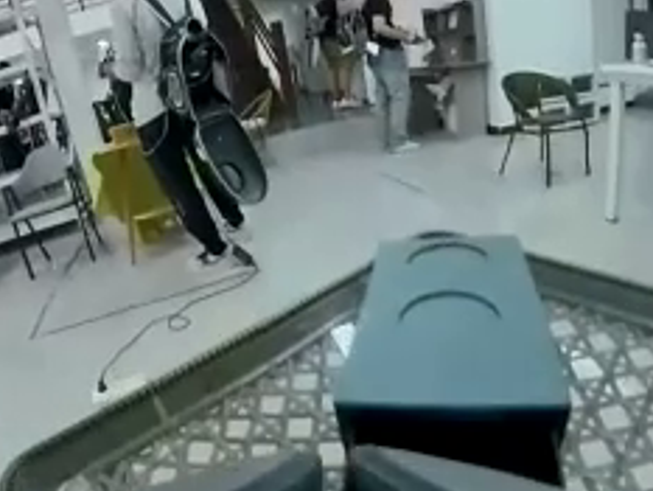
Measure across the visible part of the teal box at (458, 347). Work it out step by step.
Real size ≈ 15.5 cm
Endpoints: (353, 328), (565, 367)
Apparent size = √((565 - 353)² + (367 - 328)²) = 216 px
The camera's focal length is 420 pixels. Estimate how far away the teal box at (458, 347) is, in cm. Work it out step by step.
Depth = focal length × real size / apparent size = 420 × 15.5 / 216 = 30.1 cm
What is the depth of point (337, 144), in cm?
447.3
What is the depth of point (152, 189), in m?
2.48
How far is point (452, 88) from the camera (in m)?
3.78
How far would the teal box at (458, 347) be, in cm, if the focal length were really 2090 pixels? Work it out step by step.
Depth = focal length × real size / apparent size = 2090 × 15.5 / 216 = 150.0 cm
